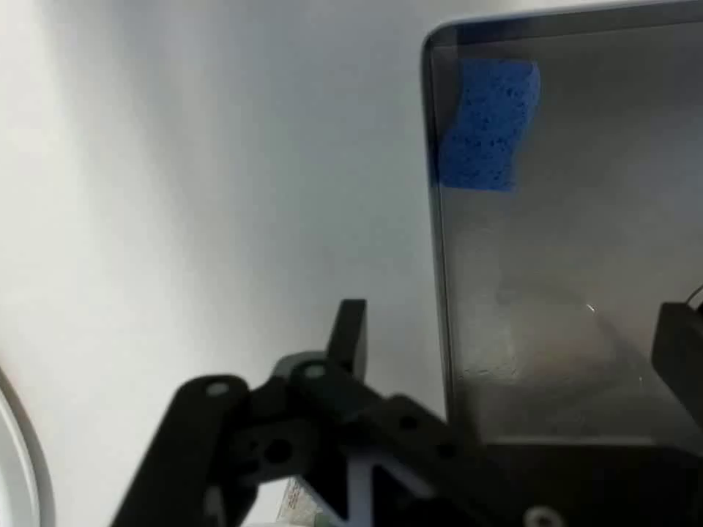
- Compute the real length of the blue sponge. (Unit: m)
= 0.076
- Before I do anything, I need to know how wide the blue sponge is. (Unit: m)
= 0.041
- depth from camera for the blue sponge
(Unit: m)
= 0.313
